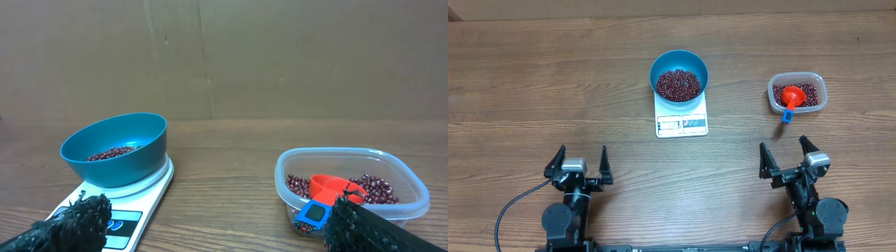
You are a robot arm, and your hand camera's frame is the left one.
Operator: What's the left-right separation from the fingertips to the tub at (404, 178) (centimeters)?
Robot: Probably 21.9 centimeters right.
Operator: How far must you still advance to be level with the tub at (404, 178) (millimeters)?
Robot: Around 151 millimeters forward.
